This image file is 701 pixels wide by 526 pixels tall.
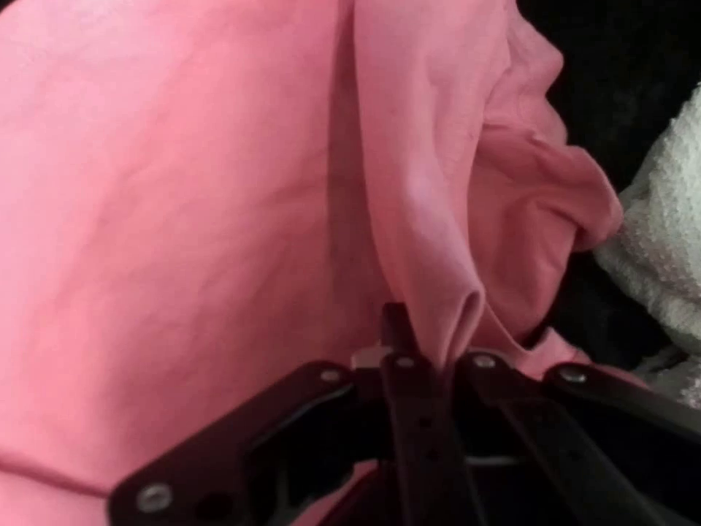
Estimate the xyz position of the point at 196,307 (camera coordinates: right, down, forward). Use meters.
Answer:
(-0.056, 0.016, 0.192)

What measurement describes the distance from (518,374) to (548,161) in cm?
9.7

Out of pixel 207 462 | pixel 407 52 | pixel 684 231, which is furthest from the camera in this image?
pixel 684 231

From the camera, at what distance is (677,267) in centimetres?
19.2

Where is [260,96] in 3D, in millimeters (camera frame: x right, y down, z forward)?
(-34, -63, 199)

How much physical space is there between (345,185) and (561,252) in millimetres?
83

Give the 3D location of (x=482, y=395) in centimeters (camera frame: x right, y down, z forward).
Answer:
(2.8, 2.9, 11.7)

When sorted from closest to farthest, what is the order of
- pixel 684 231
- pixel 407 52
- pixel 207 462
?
pixel 207 462 → pixel 407 52 → pixel 684 231

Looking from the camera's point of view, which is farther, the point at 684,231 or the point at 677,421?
the point at 684,231

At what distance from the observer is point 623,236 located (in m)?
0.205

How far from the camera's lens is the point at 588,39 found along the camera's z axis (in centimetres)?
23.7

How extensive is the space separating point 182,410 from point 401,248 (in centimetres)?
10.3

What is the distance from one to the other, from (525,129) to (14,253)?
0.183 m

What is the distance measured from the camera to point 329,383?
11.7cm

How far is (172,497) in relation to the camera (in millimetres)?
82

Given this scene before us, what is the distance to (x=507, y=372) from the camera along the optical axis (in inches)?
4.97

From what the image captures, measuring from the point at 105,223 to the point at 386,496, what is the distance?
144mm

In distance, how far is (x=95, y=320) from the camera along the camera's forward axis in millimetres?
183

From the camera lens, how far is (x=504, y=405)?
0.105m

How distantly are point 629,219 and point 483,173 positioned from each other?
5.5 centimetres

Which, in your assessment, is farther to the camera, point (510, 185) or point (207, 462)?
point (510, 185)

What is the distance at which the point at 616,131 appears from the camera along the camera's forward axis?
0.785 ft

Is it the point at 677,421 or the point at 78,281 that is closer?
the point at 677,421
